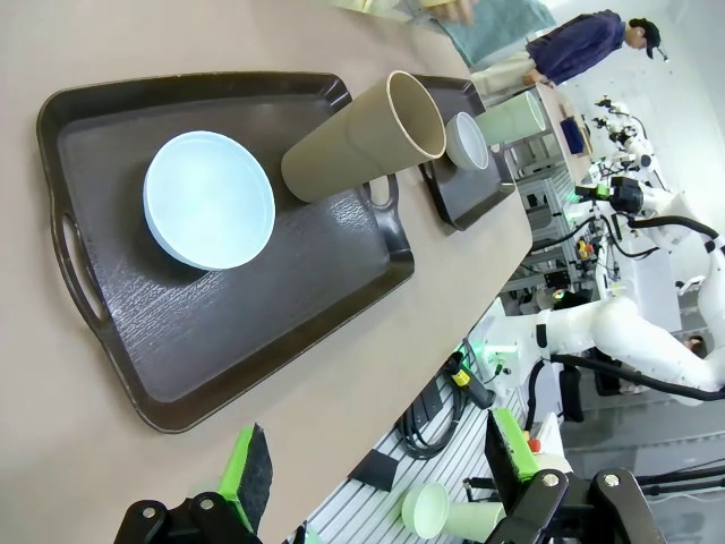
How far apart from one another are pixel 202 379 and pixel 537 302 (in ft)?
10.033

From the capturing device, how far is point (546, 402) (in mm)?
2278

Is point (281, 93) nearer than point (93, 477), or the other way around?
point (93, 477)

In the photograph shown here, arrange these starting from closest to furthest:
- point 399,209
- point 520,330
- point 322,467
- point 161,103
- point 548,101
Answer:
point 161,103, point 322,467, point 399,209, point 520,330, point 548,101

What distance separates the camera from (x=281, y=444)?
370 millimetres

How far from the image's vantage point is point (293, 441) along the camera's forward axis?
38.1 centimetres

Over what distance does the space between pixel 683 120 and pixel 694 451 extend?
3.250m

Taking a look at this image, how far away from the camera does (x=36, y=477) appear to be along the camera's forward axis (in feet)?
0.664

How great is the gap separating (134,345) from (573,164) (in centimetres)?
236.0

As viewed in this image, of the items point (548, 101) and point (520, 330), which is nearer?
point (520, 330)

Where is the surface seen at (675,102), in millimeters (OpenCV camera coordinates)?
(3296, -1841, 3099)

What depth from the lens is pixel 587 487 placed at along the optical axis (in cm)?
8.7

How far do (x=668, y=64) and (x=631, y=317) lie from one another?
162.21 inches

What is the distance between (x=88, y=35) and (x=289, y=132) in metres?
0.252

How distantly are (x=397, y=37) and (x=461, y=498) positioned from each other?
3.276ft

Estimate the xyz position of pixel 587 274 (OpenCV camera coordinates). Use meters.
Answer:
(1.376, -0.023, 2.239)

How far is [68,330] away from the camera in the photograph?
24.9 cm

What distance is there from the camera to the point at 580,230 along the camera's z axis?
2159mm

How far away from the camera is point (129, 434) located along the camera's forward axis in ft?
0.878

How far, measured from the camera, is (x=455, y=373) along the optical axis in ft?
2.738

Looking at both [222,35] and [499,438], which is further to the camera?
[222,35]

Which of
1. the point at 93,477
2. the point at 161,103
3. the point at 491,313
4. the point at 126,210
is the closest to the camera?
the point at 93,477

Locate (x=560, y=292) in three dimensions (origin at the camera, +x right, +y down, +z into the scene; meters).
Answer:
(1.432, 0.103, 2.717)
